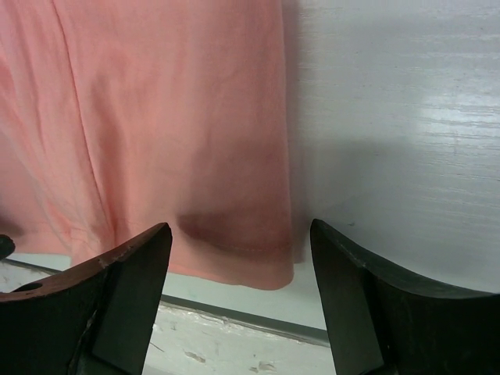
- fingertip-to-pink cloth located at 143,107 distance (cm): 7.4
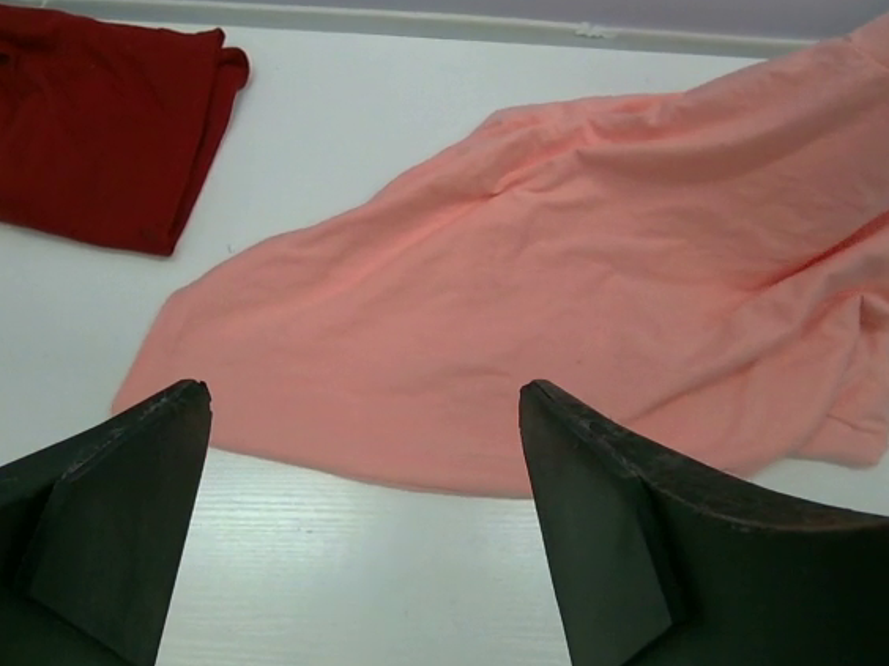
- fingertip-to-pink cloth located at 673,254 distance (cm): 43.3
